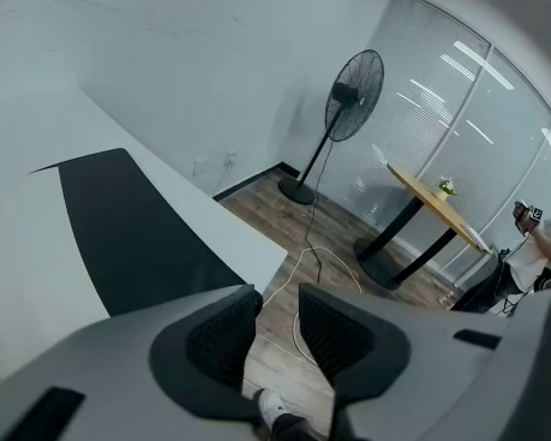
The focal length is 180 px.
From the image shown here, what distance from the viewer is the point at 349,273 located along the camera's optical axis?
1365mm

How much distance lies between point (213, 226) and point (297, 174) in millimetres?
2043

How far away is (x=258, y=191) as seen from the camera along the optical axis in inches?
63.16

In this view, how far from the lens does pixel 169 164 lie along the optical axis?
0.681m

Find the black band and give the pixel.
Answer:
(130, 228)

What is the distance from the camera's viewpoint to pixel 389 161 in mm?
1634

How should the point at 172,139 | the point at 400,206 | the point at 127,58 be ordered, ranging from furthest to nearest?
the point at 400,206 → the point at 172,139 → the point at 127,58

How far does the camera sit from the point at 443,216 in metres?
0.792

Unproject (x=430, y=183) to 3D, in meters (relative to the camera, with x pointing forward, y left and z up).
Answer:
(1.531, -1.618, 0.346)

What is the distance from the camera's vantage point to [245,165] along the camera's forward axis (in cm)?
131.2

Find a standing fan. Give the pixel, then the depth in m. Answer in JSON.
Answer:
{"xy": [354, 96], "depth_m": 1.177}

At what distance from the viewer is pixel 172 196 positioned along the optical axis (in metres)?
0.159

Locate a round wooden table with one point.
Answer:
(438, 206)

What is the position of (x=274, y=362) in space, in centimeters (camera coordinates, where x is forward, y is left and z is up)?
(73.3, 0.5, -64.9)

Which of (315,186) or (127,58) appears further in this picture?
(315,186)

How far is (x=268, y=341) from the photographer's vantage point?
78.9 cm

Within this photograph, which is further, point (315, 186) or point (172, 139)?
point (315, 186)

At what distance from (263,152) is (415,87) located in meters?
1.597

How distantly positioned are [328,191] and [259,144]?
1111 mm

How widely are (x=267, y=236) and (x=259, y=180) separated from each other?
27.13 inches
